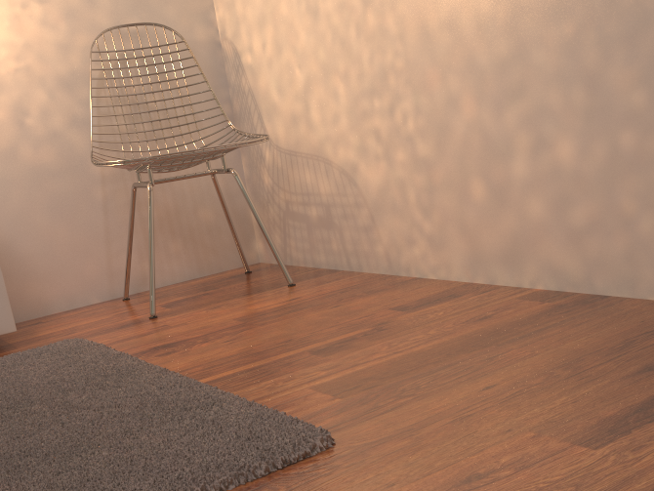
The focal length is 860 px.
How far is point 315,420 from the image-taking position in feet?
4.70

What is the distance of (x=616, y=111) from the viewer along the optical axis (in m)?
1.86

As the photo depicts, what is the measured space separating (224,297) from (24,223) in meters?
0.73

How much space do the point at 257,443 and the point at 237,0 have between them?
6.94ft

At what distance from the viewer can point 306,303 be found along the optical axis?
7.97ft

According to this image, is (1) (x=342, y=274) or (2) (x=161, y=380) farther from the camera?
(1) (x=342, y=274)

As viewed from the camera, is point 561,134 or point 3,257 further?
point 3,257

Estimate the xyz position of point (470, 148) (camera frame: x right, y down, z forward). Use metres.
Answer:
(0.37, -0.25, 2.25)

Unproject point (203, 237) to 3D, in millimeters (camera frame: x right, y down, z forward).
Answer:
(-458, -27, 3223)

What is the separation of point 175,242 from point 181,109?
0.47 meters

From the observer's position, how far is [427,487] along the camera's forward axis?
3.61 ft

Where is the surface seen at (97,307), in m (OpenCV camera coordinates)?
(-0.78, 0.21, 2.91)

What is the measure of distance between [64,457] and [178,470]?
0.81 ft

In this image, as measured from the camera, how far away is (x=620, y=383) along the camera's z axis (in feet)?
4.53

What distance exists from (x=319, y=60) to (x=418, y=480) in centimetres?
185

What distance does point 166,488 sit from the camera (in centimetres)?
119

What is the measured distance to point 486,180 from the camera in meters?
2.23

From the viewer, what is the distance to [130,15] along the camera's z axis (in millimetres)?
3058

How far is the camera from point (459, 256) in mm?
2370

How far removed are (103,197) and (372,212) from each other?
3.20ft

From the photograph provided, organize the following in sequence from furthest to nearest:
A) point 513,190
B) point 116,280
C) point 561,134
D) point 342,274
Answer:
point 116,280, point 342,274, point 513,190, point 561,134

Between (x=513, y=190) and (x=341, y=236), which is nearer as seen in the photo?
(x=513, y=190)

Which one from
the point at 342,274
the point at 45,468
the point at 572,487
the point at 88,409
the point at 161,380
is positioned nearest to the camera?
the point at 572,487
